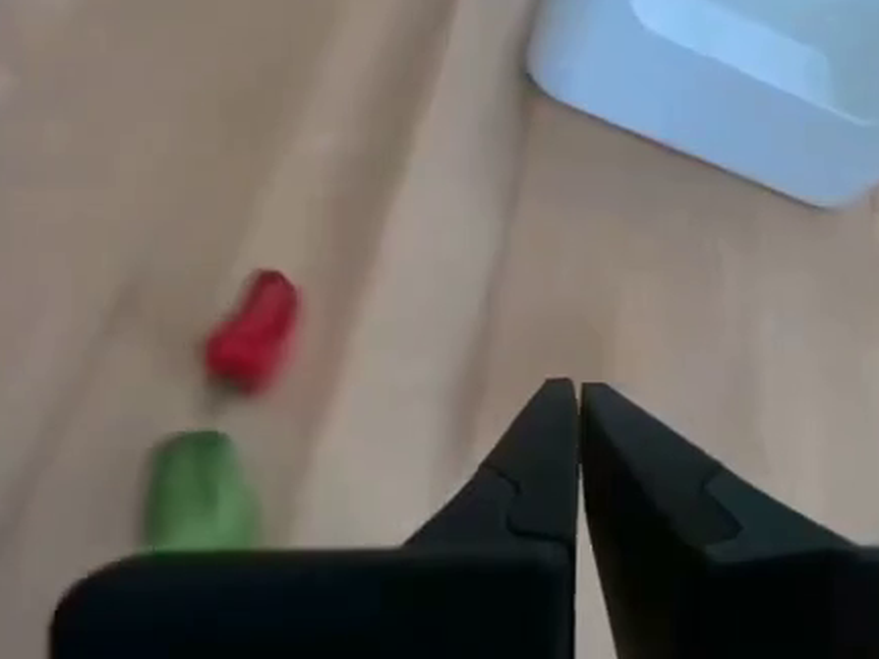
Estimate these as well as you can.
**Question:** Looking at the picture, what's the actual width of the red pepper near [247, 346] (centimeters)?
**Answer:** 1.8 cm

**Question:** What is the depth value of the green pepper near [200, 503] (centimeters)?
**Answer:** 16.7 cm

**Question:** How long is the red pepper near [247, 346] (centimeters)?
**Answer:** 3.6 cm

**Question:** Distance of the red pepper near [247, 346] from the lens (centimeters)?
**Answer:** 19.0 cm

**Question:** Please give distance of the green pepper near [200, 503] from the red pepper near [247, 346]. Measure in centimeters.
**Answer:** 4.5 cm

